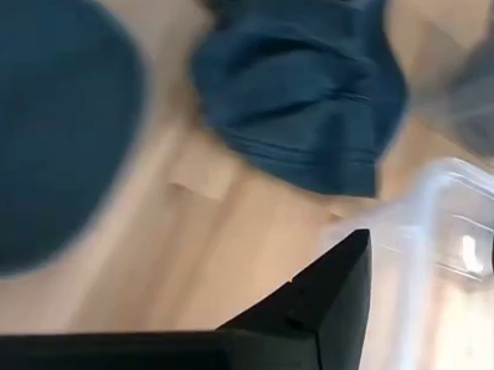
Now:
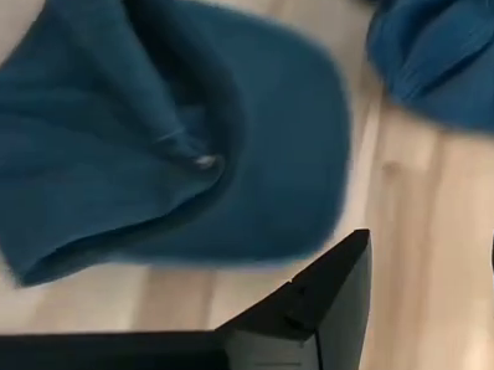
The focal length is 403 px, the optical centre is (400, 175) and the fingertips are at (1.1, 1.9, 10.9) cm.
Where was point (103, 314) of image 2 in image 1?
out of view
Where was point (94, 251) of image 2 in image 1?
out of view
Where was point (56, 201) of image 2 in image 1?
out of view
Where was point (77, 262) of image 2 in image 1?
out of view
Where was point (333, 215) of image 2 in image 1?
[82, 225]
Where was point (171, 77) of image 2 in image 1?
out of view
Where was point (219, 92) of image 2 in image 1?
out of view
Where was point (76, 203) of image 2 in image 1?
out of view
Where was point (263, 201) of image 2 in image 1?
out of view
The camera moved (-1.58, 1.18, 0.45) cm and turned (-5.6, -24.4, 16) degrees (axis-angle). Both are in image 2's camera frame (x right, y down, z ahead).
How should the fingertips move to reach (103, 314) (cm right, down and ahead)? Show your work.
Match in image 1: out of view, so can't triangulate
Depth by eye ~ 24.3 cm
Right of the camera ~ -18.2 cm
Down from the camera ~ 8.5 cm
Offset = (right, down, depth) - fingertips = (-18.2, 8.5, 24.3) - (1.1, 1.9, 10.9) = (-19.3, 6.6, 13.4) cm
Is that point where the fingertips would close? no
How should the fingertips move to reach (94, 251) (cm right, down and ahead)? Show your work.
Match in image 1: out of view, so can't triangulate
Depth by eye ~ 19.3 cm
Right of the camera ~ -14.9 cm
Down from the camera ~ 3.7 cm
Offset = (right, down, depth) - fingertips = (-14.9, 3.7, 19.3) - (1.1, 1.9, 10.9) = (-16.0, 1.8, 8.4) cm
Is that point where the fingertips would close? no
